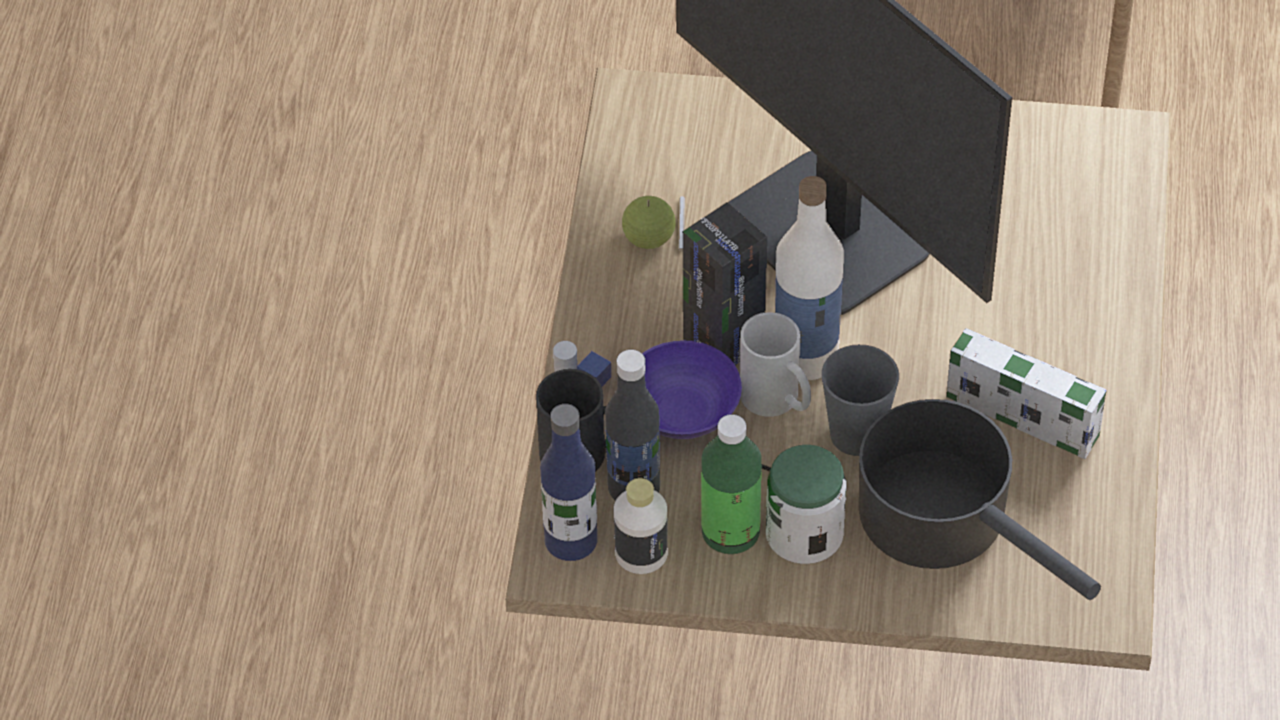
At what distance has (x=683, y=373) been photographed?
4088 millimetres

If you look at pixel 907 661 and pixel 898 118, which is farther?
pixel 907 661

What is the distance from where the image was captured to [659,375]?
4083mm

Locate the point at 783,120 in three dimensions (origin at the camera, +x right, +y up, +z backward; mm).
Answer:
(170, 284, -4156)

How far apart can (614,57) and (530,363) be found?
2.082 ft

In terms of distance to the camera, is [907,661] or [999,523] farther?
[907,661]

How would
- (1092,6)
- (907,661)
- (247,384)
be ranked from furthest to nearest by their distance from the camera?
(1092,6) → (247,384) → (907,661)

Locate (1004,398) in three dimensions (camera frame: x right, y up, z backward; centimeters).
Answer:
(41.7, -4.4, -401.7)

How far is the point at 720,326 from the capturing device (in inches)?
158.80

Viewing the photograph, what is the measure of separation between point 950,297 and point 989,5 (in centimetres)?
161.2

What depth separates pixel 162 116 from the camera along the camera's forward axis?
556.3cm

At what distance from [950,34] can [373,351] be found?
3.624ft

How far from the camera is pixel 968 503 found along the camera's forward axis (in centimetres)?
397.8

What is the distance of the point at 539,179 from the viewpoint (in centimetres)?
547.0

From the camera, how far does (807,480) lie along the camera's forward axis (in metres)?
3.86

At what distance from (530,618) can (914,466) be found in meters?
1.09

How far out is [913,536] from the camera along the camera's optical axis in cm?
388.3
